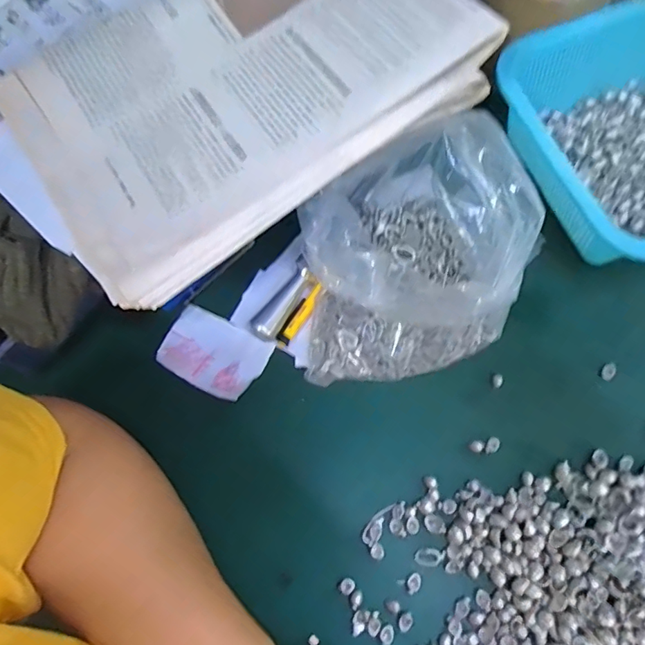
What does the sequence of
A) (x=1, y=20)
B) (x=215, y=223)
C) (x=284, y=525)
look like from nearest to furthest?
(x=215, y=223) → (x=284, y=525) → (x=1, y=20)

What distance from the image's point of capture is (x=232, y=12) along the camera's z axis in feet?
1.124

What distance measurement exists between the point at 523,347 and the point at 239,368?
21.0 centimetres

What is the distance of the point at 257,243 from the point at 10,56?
21.6 centimetres

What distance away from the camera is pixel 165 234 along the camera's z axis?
0.962 feet

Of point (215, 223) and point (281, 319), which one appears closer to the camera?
point (215, 223)

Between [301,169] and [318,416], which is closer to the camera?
[301,169]

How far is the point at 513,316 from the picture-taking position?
37.0cm

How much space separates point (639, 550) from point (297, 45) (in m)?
0.389

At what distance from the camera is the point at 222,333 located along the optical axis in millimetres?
380

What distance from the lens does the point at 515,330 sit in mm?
368

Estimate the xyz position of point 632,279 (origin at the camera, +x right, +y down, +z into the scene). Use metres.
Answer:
(0.235, -0.032, 0.377)

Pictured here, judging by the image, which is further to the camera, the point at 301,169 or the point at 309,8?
the point at 309,8

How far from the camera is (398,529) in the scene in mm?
323

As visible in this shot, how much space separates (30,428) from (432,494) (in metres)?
0.244

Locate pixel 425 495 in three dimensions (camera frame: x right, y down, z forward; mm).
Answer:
(69, 115, 330)

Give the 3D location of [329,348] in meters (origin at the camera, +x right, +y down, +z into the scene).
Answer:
(0.005, 0.019, 0.357)

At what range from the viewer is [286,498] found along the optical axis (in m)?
0.339

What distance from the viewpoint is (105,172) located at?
1.015 ft

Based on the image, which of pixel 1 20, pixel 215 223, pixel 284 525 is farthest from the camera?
pixel 1 20

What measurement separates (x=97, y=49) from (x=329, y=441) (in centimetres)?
31.1

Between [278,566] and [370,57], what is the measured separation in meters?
0.330

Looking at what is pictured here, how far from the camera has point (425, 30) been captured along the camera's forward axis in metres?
0.305
